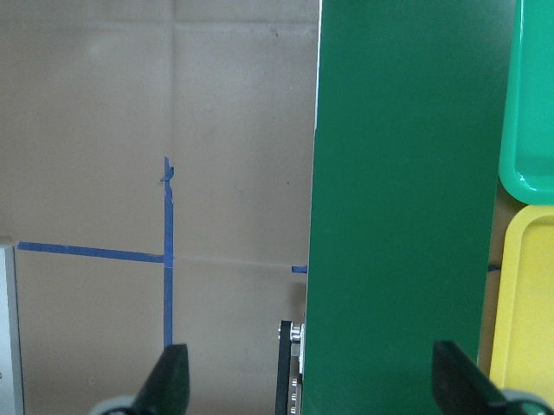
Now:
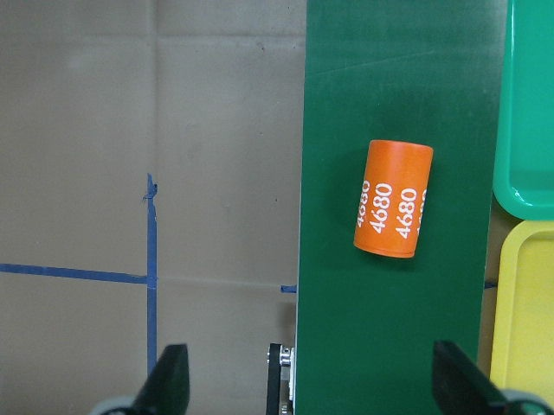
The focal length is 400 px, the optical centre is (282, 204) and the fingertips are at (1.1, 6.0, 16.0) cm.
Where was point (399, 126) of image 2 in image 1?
[408, 113]
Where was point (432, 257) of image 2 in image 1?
[437, 243]
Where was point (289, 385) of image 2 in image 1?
[299, 362]
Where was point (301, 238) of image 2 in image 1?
[312, 223]
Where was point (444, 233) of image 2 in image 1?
[449, 219]
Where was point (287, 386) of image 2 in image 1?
[297, 361]
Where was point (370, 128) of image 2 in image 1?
[381, 115]
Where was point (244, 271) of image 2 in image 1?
[257, 252]
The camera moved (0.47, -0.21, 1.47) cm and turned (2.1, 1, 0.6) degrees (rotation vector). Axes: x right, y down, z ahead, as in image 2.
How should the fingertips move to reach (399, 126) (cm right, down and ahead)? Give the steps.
In image 1: (408, 113)
Lens distortion: small
Without the rotation = (408, 113) rotated by (-2.1, -1, -0.6) degrees = (399, 127)
Parallax in y = 127 - 126 = 1 px, too small to triangulate
Estimated depth: about 31.0 cm
Right of the camera = (x - centre x) * depth / focal length = (399 - 282) * 31.0 / 400 = 9.1 cm
Down from the camera = (y - centre y) * depth / focal length = (126 - 204) * 31.0 / 400 = -6.0 cm
From the fingertips = (right, down, depth) - fingertips = (9.1, -6.0, 31.0) - (1.1, 6.0, 16.0) = (8.0, -12.0, 15.0) cm
Would the fingertips close on that exact spot? no
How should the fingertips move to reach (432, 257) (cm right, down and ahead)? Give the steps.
In image 1: (437, 243)
Lens distortion: small
Without the rotation = (437, 243) rotated by (-2.1, -1, -0.6) degrees = (430, 256)
Parallax in x = 430 - 432 = -2 px, too small to triangulate
Estimated depth: about 31.9 cm
Right of the camera = (x - centre x) * depth / focal length = (432 - 282) * 31.9 / 400 = 12.0 cm
Down from the camera = (y - centre y) * depth / focal length = (257 - 204) * 31.9 / 400 = 4.2 cm
From the fingertips = (right, down, depth) - fingertips = (12.0, 4.2, 31.9) - (1.1, 6.0, 16.0) = (10.9, -1.8, 15.9) cm
Would the fingertips close on that exact spot? no
